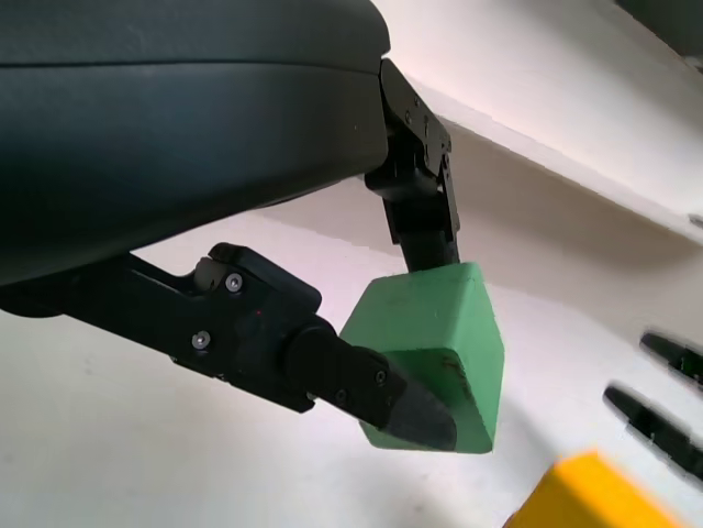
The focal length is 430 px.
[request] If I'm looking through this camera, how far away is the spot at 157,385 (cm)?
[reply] 25.5 cm.
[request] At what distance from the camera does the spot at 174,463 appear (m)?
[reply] 0.215 m.
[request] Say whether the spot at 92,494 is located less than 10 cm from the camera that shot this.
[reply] No.
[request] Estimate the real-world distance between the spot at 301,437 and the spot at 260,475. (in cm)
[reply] 4.0 cm.
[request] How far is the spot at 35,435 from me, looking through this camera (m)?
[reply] 0.202 m.
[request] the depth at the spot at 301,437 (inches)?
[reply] 10.4 in.
